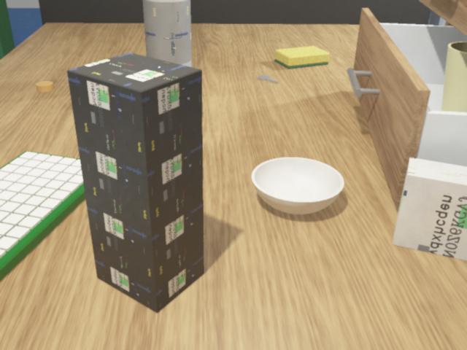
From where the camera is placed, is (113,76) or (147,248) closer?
(113,76)

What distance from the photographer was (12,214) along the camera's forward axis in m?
0.524

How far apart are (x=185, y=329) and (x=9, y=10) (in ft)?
17.012

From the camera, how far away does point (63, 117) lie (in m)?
0.805

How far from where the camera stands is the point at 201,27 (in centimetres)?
141.5

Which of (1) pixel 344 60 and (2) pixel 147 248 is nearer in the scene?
(2) pixel 147 248

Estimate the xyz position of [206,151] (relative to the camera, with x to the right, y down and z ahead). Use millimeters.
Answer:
(-39, -34, 707)

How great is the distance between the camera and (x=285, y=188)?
2.002 feet

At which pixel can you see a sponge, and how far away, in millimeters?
(301, 57), 1067 millimeters

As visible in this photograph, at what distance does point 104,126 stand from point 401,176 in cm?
33.2

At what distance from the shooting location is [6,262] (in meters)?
0.462

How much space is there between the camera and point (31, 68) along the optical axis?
3.409 feet

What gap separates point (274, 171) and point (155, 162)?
272 millimetres

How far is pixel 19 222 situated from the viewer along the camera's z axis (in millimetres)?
516

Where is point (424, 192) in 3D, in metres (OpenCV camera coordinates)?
(0.186, 0.017, 0.480)

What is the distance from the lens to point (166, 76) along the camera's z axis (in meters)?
0.359

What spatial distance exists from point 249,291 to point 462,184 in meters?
0.224

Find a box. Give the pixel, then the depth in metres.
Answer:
(142, 173), 0.362 metres

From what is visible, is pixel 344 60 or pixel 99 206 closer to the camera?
pixel 99 206
